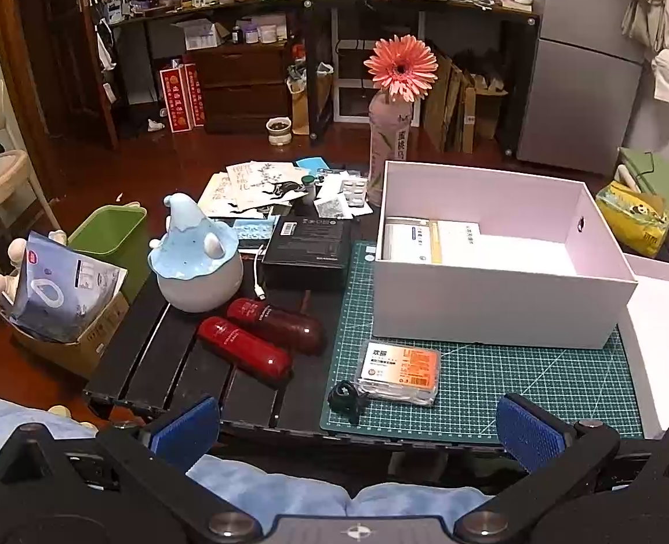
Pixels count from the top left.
What's the z-distance of the open white cardboard box at (500, 302) from the camera? Answer in millimeters. Digits only.

419

Looking at this photo, is the spot at pixel (60, 28) or the spot at pixel (575, 209) farther from where the picture was taken?

spot at pixel (60, 28)

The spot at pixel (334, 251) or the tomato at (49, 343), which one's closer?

no tomato in this image

Depth reading at the spot at pixel (322, 12)? Answer in millimeters. Digits only.

1753

